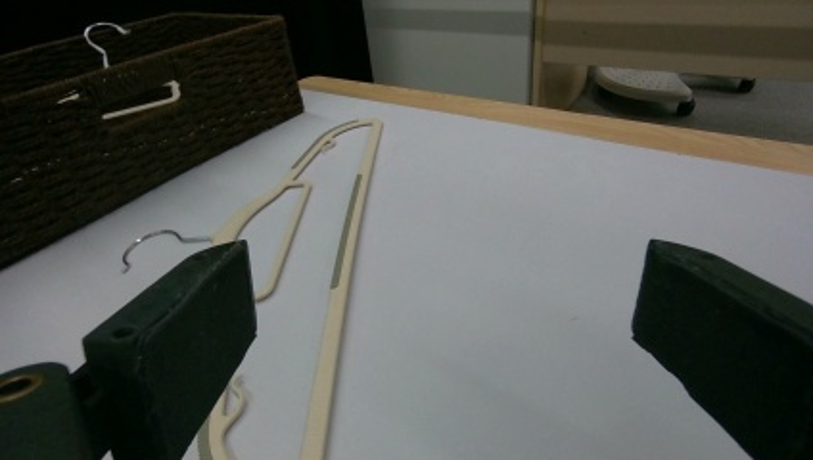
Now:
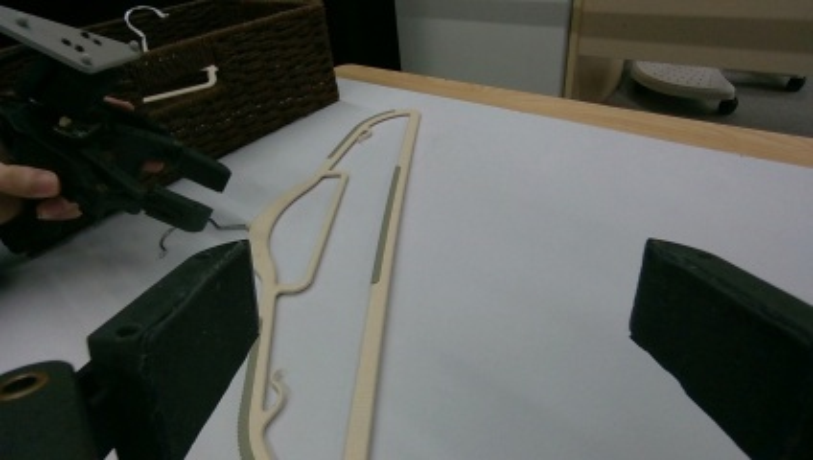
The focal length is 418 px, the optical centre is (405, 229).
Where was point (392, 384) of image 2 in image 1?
[349, 383]
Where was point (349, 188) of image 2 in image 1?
[312, 197]
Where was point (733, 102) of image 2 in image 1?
[690, 104]
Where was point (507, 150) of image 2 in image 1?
[464, 155]
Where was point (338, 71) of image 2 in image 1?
[302, 84]
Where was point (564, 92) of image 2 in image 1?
[531, 99]
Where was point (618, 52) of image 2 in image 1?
[581, 59]
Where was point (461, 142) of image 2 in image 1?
[421, 149]
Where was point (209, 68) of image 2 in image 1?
[172, 83]
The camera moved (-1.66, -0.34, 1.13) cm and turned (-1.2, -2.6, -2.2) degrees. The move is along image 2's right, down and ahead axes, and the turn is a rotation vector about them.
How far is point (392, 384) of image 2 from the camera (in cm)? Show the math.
Same point in image 1: (349, 383)
Lens distortion: small
With the camera's turn undone = (349, 383) rotated by (1.2, 2.6, 2.2) degrees = (363, 370)
Disparity in x = 363 − 392 = -29 px
Pixels from centre = 363 − 405 = -42 px
Depth = (focal length × move right − pixels from centre × move ahead) ÷ disparity = (418 × (-1.66) − (-42) × 1.13) ÷ (-29) = (-693.88 − (-47.46)) ÷ (-29) = -646.42 ÷ (-29) = 22.3 cm
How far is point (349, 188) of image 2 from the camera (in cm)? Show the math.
Same point in image 1: (312, 197)
Lens distortion: small
With the camera's turn undone = (312, 197) rotated by (1.2, 2.6, 2.2) degrees = (333, 185)
Disparity in x = 333 − 349 = -16 px
Pixels from centre = 333 − 405 = -72 px
Depth = (focal length × move right − pixels from centre × move ahead) ÷ disparity = (418 × (-1.66) − (-72) × 1.13) ÷ (-16) = (-693.88 − (-81.36)) ÷ (-16) = -612.52 ÷ (-16) = 38.3 cm
